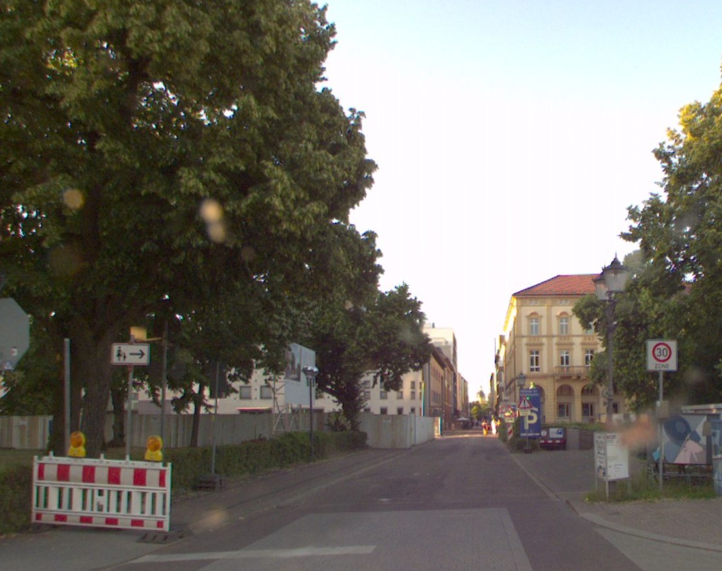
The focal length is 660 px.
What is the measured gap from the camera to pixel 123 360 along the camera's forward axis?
11254mm

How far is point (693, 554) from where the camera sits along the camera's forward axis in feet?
21.7

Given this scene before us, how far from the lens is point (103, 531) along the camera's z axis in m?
10.3

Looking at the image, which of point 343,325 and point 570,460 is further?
point 343,325

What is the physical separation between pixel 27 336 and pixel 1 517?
3.02m

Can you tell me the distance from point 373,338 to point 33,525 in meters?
24.5

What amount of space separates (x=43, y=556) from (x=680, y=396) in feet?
144

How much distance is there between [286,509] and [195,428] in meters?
27.9

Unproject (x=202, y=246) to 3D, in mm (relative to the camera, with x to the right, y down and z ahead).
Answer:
(-2475, -548, 11693)

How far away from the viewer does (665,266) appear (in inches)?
910

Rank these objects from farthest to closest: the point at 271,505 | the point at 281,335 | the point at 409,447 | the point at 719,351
the point at 719,351 > the point at 409,447 > the point at 281,335 > the point at 271,505

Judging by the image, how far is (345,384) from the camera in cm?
3931

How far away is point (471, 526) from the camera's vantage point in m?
9.30

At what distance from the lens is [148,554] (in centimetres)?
872

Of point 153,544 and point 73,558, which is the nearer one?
point 73,558

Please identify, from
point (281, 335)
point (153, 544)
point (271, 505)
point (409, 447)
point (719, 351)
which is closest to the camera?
point (153, 544)

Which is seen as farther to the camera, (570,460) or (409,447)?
(409,447)

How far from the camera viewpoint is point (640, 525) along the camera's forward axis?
8810mm

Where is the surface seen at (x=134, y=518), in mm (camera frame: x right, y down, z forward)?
(-3243, 3397, 9957)

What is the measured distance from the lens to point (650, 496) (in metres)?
11.1

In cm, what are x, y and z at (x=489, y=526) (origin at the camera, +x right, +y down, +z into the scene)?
(191, 352, 929)

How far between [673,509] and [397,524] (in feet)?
14.9

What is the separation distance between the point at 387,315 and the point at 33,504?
27.4m
